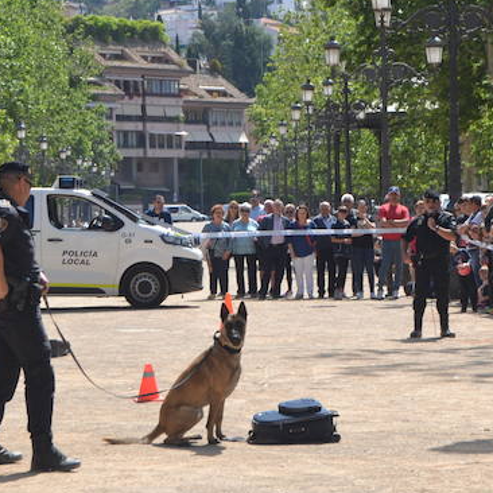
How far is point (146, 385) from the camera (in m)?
13.133
